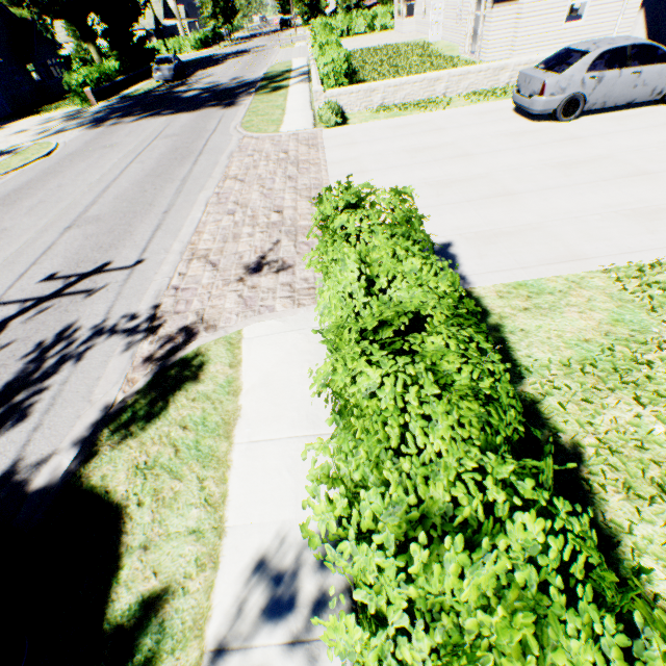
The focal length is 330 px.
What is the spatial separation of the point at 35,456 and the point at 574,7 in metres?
45.8

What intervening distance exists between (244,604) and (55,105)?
38463 mm

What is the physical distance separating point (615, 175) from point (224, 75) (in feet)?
99.4

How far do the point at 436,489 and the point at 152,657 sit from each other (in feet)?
8.85

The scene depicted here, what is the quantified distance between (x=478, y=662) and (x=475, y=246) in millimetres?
5842

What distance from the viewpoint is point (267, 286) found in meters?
5.78

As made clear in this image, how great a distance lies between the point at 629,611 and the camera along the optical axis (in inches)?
96.8

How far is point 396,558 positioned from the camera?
141 centimetres

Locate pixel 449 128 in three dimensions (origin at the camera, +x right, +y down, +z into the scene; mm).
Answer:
(3689, -6500, 10586)

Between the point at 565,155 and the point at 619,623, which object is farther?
the point at 565,155

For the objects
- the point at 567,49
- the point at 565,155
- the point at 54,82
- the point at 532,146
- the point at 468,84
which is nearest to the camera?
the point at 565,155

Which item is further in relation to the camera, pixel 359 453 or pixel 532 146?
pixel 532 146

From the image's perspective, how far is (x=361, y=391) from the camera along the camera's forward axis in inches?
75.7

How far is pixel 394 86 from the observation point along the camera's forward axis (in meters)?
13.0

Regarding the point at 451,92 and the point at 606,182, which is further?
the point at 451,92

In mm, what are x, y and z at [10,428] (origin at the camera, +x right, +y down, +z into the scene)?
(-4224, 1249, 4367)

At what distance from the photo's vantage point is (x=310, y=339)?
4703 mm

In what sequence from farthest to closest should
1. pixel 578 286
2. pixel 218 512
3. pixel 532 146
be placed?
pixel 532 146
pixel 578 286
pixel 218 512

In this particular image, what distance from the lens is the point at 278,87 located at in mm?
19172

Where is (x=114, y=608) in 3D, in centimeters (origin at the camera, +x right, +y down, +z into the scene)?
(-182, 230, 278)

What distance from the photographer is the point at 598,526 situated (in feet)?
9.22

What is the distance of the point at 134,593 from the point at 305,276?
4609mm

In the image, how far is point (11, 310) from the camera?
6.36 metres
